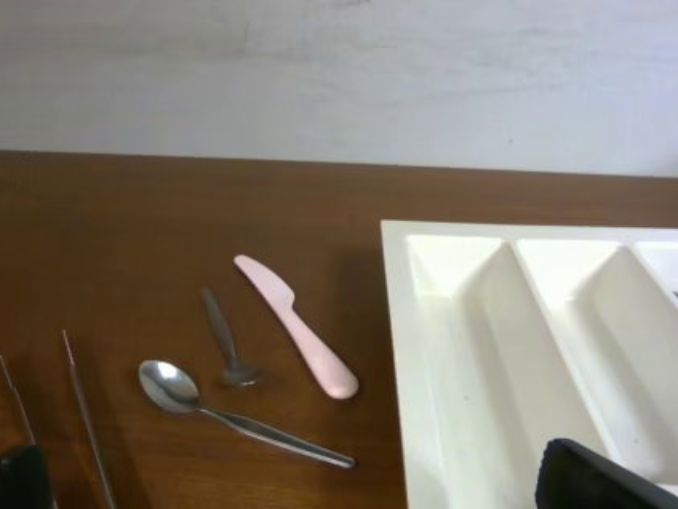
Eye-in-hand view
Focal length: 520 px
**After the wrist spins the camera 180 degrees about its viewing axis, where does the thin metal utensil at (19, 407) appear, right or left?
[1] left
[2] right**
[2] right

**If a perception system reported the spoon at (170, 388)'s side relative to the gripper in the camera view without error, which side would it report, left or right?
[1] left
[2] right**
[1] left

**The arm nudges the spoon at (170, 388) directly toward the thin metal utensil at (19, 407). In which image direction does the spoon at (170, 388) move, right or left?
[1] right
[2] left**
[2] left

